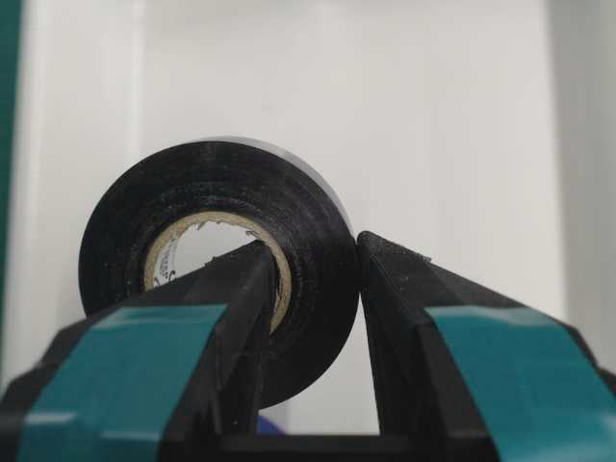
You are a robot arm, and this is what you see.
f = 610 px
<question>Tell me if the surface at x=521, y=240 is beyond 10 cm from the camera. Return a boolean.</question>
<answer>True</answer>
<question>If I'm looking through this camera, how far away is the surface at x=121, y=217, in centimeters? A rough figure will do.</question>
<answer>Its depth is about 14 cm.</answer>
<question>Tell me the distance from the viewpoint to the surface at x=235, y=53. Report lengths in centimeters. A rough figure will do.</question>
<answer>About 24 cm from the camera.</answer>
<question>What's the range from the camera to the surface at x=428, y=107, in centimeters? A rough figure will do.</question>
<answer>22 cm or so.</answer>
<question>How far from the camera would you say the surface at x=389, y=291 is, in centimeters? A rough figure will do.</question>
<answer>11 cm, roughly.</answer>
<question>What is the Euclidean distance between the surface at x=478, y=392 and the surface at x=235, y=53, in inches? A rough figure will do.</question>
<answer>I get 8 in.</answer>
